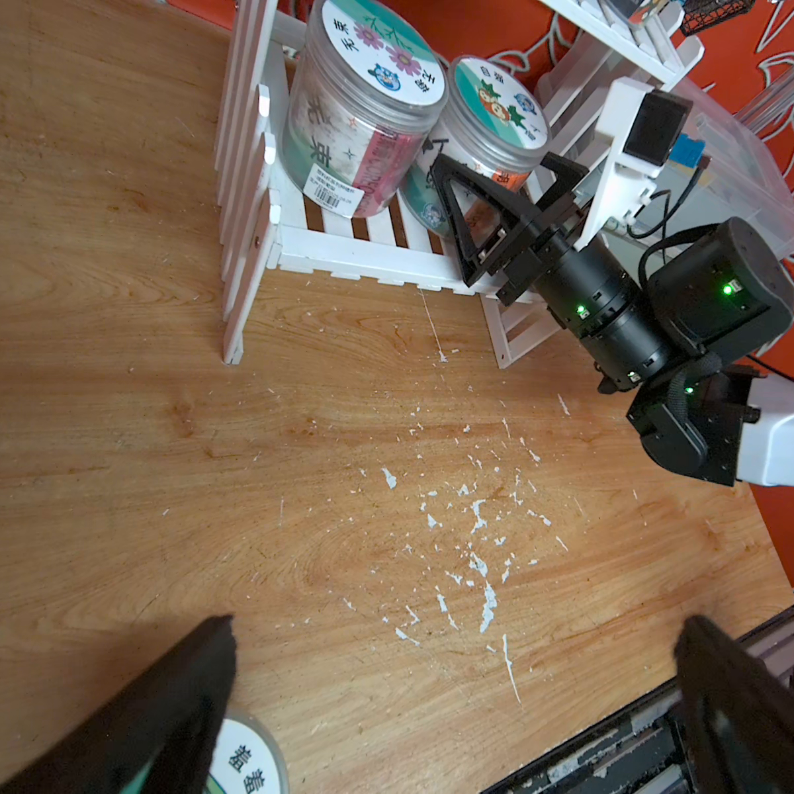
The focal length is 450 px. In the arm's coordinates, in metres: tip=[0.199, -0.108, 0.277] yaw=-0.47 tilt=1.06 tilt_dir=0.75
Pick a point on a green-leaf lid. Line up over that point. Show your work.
Green-leaf lid: pixel (247, 764)
Spot straight below the gripper: (240, 638)
Error right in the picture: about -0.001 m
Error up in the picture: about -0.048 m
Picture right, in the arm's axes = (cos(yaw), sin(yaw)) = (cos(-0.47), sin(-0.47)) = (0.892, -0.453)
Picture up, in the arm's axes = (-sin(yaw), cos(yaw)) = (0.453, 0.892)
Move = error right * picture right + error up * picture up = -0.001 * (0.892, -0.453) + (-0.048) * (0.453, 0.892) = (-0.023, -0.042) m
Goal = tip + move = (0.199, -0.108) + (-0.023, -0.042) = (0.176, -0.150) m
Distance to move = sqrt((-0.023)^2 + (-0.042)^2) = 0.048 m
Lined up to begin with (within 0.02 m)? 0.048 >= 0.02, so no
